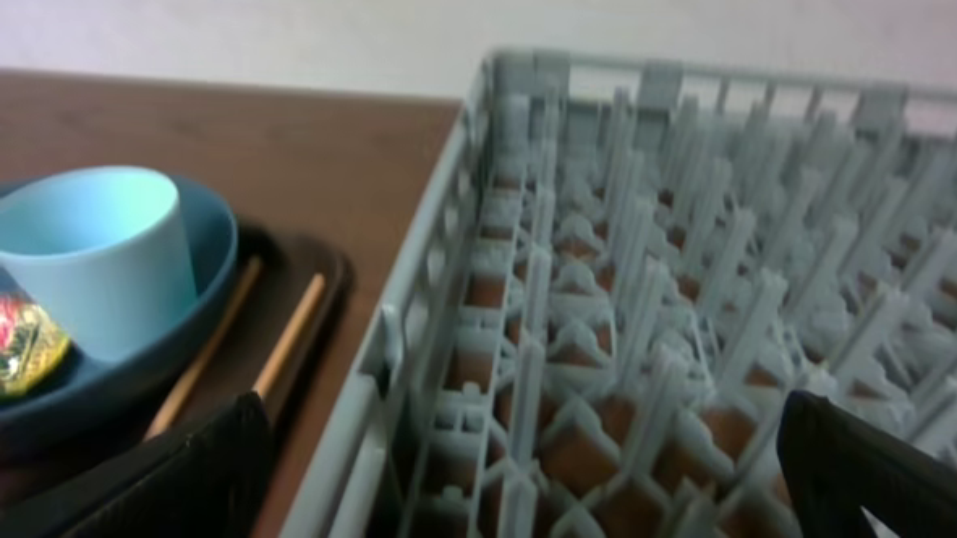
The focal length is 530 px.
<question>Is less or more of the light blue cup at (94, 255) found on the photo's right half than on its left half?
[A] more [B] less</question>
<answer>[B]</answer>
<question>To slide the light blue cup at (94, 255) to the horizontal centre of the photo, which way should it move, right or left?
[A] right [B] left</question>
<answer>[A]</answer>
